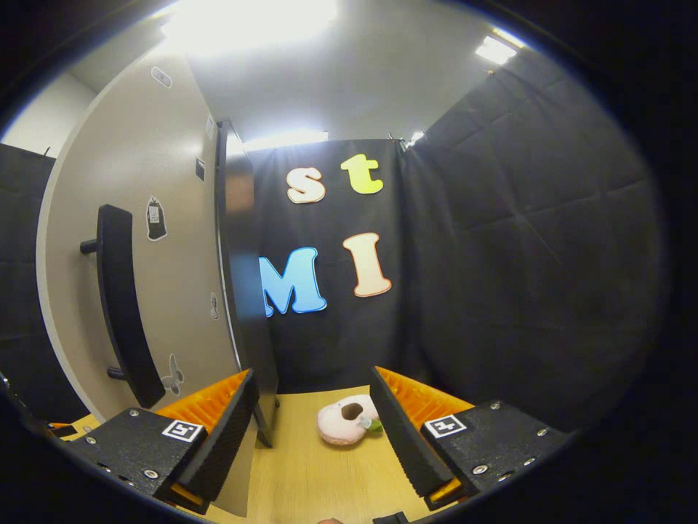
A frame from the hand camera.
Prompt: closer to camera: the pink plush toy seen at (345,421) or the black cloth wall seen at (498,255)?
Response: the pink plush toy

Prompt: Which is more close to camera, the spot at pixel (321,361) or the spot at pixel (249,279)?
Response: the spot at pixel (249,279)

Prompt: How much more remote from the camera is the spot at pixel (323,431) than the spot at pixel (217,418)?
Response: 32.9 cm

